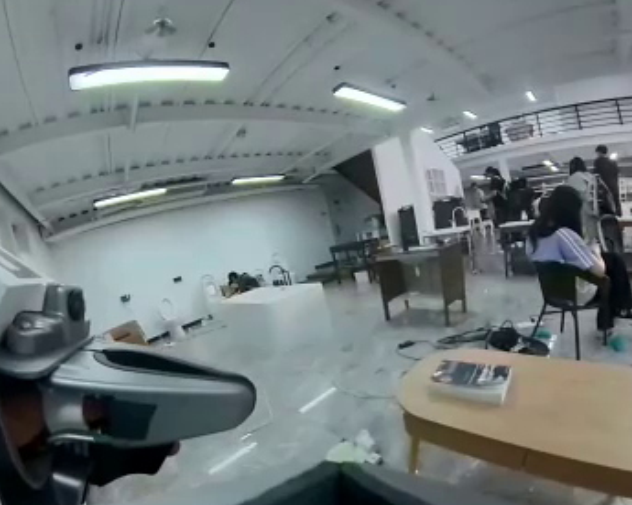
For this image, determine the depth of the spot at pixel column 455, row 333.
7.1 feet
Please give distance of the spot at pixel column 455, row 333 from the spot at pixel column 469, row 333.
0.9 feet
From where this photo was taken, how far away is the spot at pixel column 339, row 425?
4.5 feet
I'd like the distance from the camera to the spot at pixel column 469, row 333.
6.2 feet
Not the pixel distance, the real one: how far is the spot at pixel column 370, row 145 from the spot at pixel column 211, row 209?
11.5 feet
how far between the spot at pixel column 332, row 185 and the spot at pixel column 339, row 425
18.1 feet
